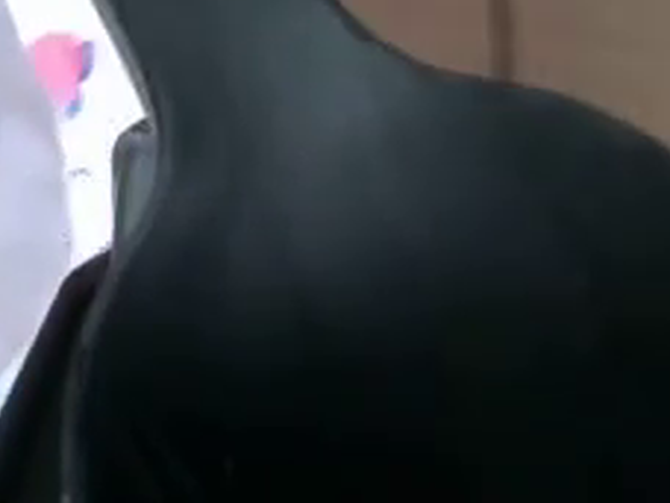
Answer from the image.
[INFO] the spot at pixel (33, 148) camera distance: 17.4 inches.
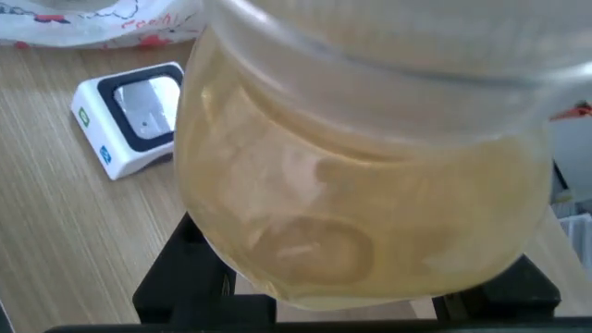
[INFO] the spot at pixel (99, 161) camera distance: 12.8 inches.
